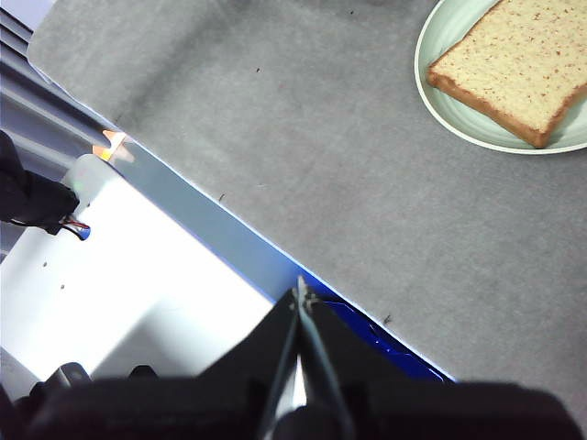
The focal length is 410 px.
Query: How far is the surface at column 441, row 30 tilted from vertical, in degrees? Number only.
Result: 51
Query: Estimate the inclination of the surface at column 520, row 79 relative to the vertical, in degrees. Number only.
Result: 86
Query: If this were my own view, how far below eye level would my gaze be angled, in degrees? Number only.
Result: 60
